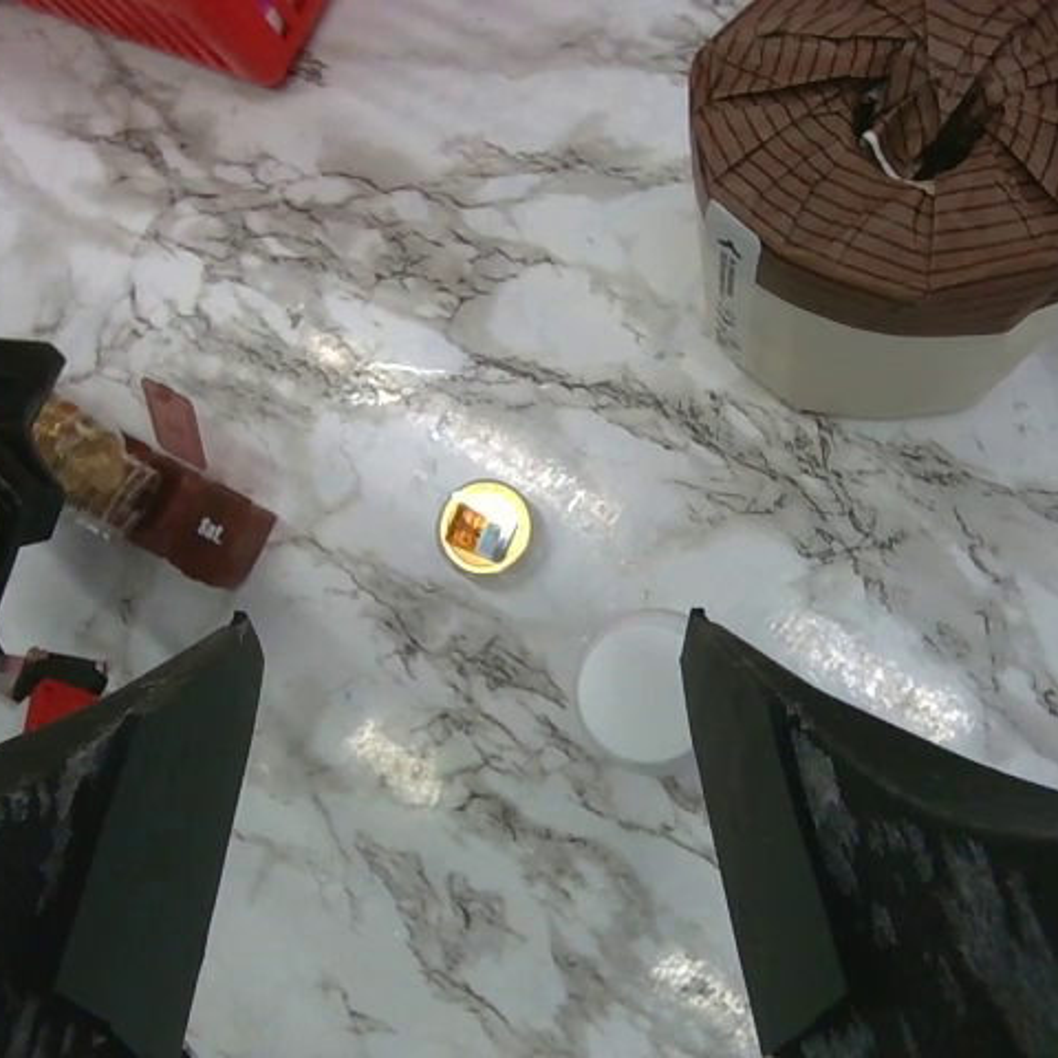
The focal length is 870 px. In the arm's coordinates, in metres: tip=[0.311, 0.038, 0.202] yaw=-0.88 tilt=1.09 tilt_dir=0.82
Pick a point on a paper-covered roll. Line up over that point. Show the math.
Paper-covered roll: at (926, 170)
Spot straight below the gripper: (571, 671)
Offset right in the image ≈ 0.105 m
Offset up in the image ≈ 0.131 m
Image right, in the arm's axes = (cos(yaw), sin(yaw)) = (cos(-0.88), sin(-0.88)) = (0.637, -0.771)
Image up, in the arm's axes = (-sin(yaw), cos(yaw)) = (0.771, 0.637)
Move = offset right · image right + offset up · image up = 0.105 · (0.637, -0.771) + 0.131 · (0.771, 0.637) = (0.168, 0.002) m
Goal = tip + move = (0.311, 0.038) + (0.168, 0.002) = (0.479, 0.040) m
Distance to move = √(0.168² + 0.002²) = 0.168 m
Lined up to begin with (within 0.02 m)? 0.168 ≥ 0.02, so no
